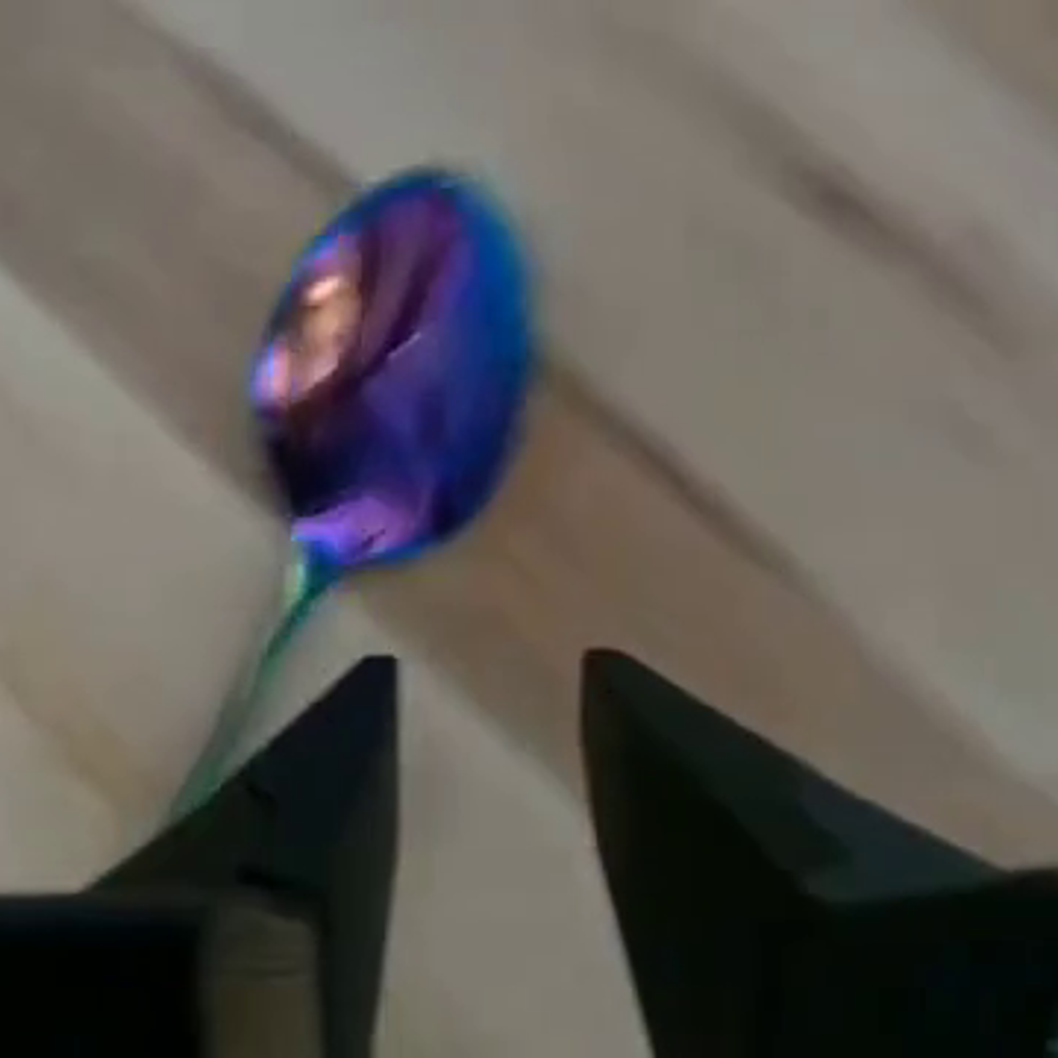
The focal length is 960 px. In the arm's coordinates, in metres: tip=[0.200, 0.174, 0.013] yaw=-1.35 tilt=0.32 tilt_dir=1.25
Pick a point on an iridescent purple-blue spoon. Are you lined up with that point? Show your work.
Iridescent purple-blue spoon: pixel (386, 368)
Where the gripper would land: (526, 637)
Error right in the picture ≈ -0.015 m
Error up in the picture ≈ 0.036 m
Picture right, in the arm's axes = (cos(yaw), sin(yaw)) = (cos(-1.35), sin(-1.35)) = (0.219, -0.976)
Picture up, in the arm's axes = (-sin(yaw), cos(yaw)) = (0.976, 0.219)
Move = error right × picture right + error up × picture up = -0.015 × (0.219, -0.976) + 0.036 × (0.976, 0.219) = (0.032, 0.023) m
Goal = tip + move = (0.200, 0.174) + (0.032, 0.023) = (0.232, 0.197) m
Distance to move = √(0.032² + 0.023²) = 0.039 m
Lined up (within 0.02 m)? 0.039 ≥ 0.02, so no
